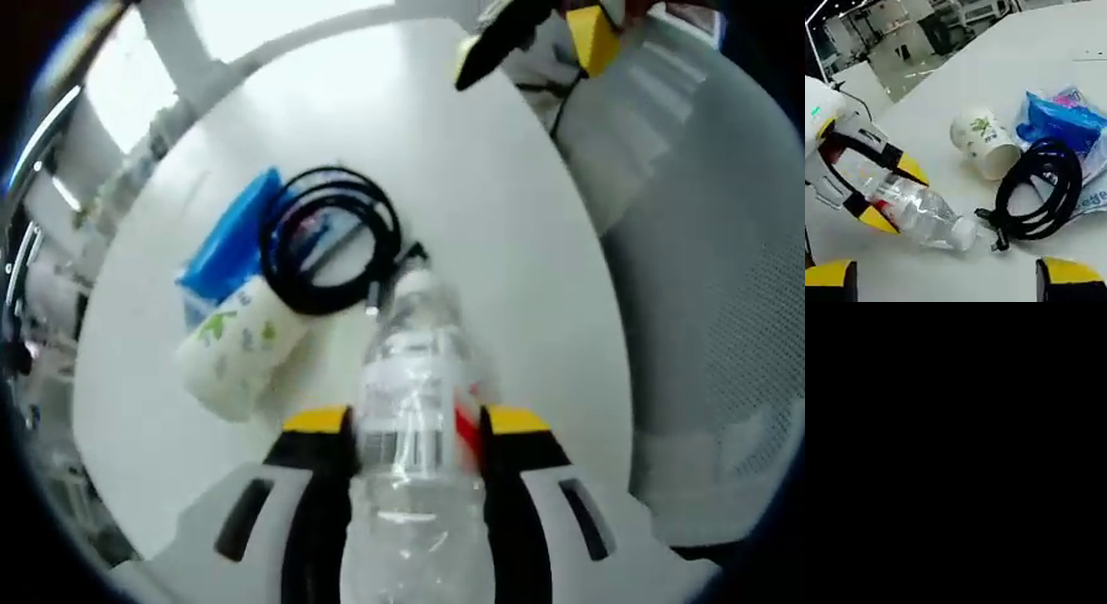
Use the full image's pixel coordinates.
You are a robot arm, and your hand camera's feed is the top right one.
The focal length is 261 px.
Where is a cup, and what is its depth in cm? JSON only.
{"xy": [985, 142], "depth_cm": 29.1}
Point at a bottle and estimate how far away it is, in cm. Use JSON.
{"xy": [916, 211], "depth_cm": 25.0}
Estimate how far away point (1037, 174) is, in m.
0.27
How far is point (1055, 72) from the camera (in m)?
0.46
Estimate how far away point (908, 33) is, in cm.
455.8
